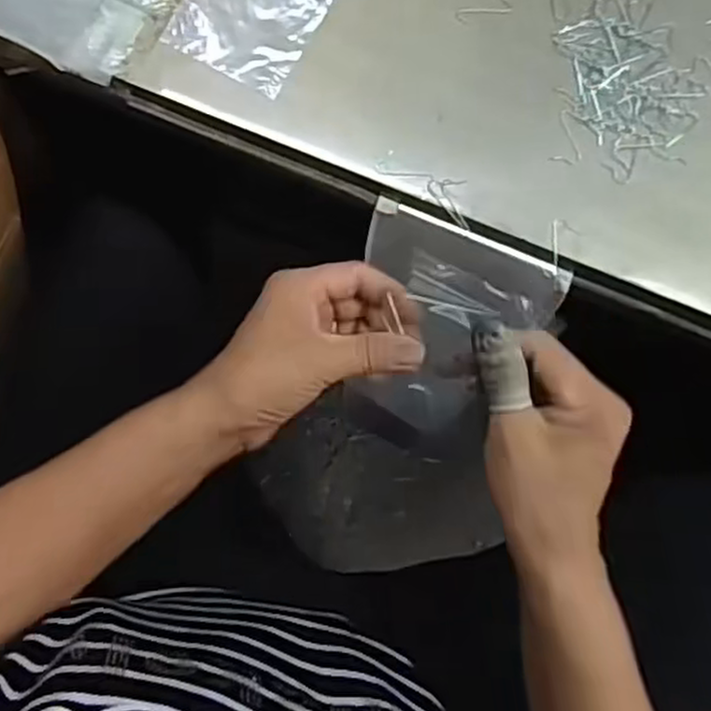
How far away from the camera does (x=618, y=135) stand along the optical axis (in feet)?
1.450

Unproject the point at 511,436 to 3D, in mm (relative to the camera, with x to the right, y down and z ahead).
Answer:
(71, 33, 375)

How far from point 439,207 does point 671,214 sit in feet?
0.436

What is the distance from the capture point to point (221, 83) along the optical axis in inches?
16.31

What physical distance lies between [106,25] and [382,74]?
178mm

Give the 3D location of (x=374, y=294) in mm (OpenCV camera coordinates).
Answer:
(8, -37, 406)

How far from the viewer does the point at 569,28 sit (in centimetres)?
44.9

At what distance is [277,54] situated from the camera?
0.422 m

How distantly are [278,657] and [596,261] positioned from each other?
0.266 meters

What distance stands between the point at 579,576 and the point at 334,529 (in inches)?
30.26

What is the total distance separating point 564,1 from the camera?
452 mm

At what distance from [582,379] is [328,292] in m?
0.130

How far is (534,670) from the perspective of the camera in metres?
0.421

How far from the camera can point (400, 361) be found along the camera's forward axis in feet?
1.260

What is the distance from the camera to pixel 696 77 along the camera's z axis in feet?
1.496

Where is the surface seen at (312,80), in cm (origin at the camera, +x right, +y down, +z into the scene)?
(-2.6, -17.0, 42.4)

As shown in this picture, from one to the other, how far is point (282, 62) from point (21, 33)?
168 mm

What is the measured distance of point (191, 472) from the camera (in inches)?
15.20
